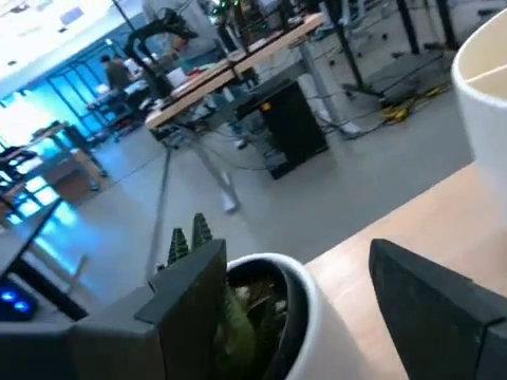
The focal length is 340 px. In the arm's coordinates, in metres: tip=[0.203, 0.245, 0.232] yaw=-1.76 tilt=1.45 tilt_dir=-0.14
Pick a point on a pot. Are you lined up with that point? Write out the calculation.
Pot: at (331, 359)
Going straight down, the gripper lands at: (318, 290)
Error right in the image ≈ -0.004 m
Error up in the image ≈ -0.018 m
Image right, in the arm's axes = (cos(yaw), sin(yaw)) = (cos(-1.76), sin(-1.76)) = (-0.188, -0.982)
Image up, in the arm's axes = (-sin(yaw), cos(yaw)) = (0.982, -0.188)
Move = error right × image right + error up × image up = -0.004 × (-0.188, -0.982) + (-0.018) × (0.982, -0.188) = (-0.017, 0.007) m
Goal = tip + move = (0.203, 0.245) + (-0.017, 0.007) = (0.186, 0.252) m
Distance to move = √((-0.017)² + 0.007²) = 0.018 m
Lined up (within 0.02 m)? 0.018 < 0.02, so yes
